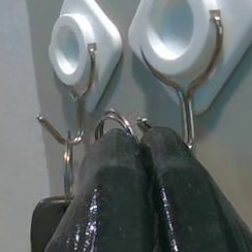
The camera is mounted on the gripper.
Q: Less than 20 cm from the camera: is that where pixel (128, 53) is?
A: Yes
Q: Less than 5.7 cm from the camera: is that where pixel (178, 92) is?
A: No
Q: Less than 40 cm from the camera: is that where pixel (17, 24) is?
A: Yes
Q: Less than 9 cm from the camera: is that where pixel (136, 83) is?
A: No
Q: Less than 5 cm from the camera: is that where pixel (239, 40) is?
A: No
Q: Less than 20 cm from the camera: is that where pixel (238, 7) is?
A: Yes
